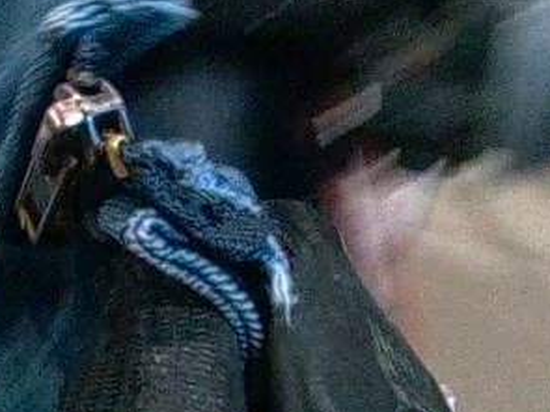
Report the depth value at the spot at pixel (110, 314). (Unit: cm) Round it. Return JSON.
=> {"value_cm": 6}
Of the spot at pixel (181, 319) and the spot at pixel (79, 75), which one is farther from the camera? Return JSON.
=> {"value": "spot at pixel (79, 75)"}
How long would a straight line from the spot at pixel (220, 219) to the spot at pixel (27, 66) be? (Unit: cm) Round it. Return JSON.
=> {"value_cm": 3}
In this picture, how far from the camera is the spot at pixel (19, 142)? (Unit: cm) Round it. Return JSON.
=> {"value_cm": 9}
